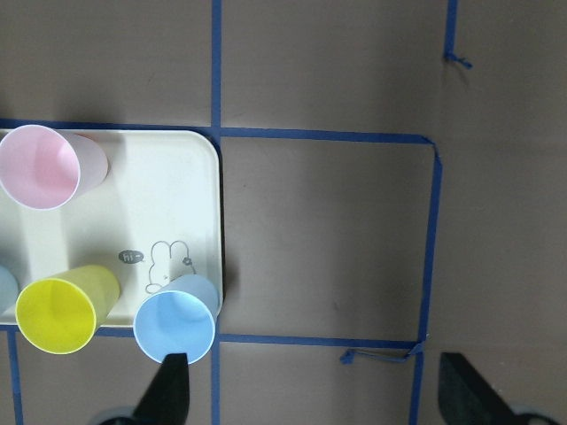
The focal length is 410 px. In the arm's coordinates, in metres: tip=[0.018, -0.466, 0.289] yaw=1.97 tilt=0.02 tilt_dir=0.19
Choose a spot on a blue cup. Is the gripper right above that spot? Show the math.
Blue cup: pixel (175, 319)
Going straight down, the gripper lands at: (299, 231)
Error right in the image ≈ -0.138 m
Error up in the image ≈ -0.093 m
Image right, in the arm's axes = (cos(yaw), sin(yaw)) = (cos(1.97), sin(1.97)) = (-0.389, 0.921)
Image up, in the arm's axes = (-sin(yaw), cos(yaw)) = (-0.921, -0.389)
Move = error right × image right + error up × image up = -0.138 × (-0.389, 0.921) + (-0.093) × (-0.921, -0.389) = (0.139, -0.091) m
New position = tip + move = (0.018, -0.466) + (0.139, -0.091) = (0.157, -0.557) m
Length of the move = √(0.139² + (-0.091)²) = 0.166 m
Lined up (within 0.02 m)? 0.166 ≥ 0.02, so no
